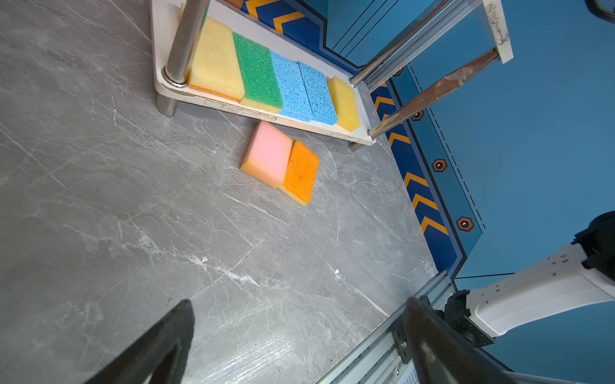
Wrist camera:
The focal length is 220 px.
Compared with the jaws, is the pink sponge at (267, 154) on the left or the right? Tell me briefly. Easy: left.
Looking at the image, does the orange sponge at (304, 162) sit to the right of the end effector? Write 1 for yes and 0 for no. 1
